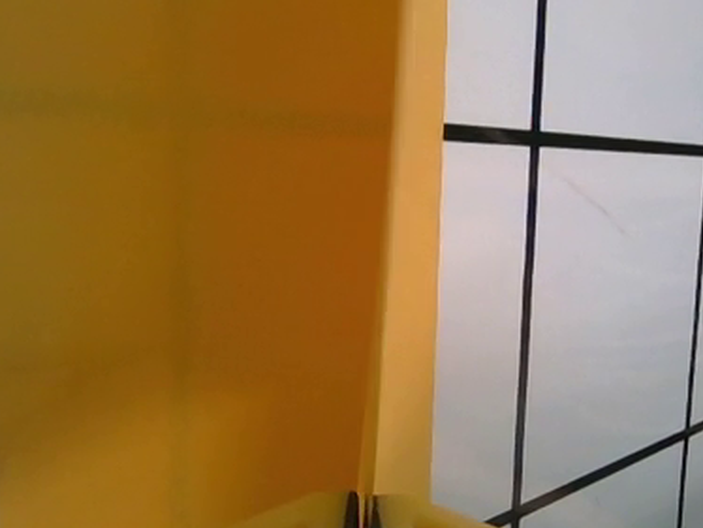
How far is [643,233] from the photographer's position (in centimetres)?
22.9

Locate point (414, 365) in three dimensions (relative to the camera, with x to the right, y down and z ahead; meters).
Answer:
(0.014, 0.022, 0.163)

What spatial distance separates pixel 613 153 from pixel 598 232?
0.076 feet

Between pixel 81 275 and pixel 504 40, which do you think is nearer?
pixel 81 275

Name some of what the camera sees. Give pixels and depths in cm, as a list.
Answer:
- thin orange-yellow paper sheet (188, 215): 12.7 cm

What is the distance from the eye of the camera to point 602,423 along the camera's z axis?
0.741 ft

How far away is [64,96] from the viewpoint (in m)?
0.112

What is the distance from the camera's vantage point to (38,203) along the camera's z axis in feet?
0.364

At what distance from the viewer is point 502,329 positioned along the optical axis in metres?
0.188

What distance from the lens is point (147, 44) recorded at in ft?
0.391

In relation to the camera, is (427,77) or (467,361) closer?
(427,77)

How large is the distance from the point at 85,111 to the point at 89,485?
0.060 m

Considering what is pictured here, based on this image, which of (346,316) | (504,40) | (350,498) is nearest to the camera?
(350,498)

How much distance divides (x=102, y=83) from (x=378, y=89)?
5.8 cm

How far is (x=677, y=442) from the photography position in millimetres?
262

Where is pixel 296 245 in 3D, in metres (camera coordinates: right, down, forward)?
(-0.011, -0.004, 0.143)

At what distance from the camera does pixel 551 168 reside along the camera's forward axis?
0.636 ft

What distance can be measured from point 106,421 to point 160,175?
0.041 m
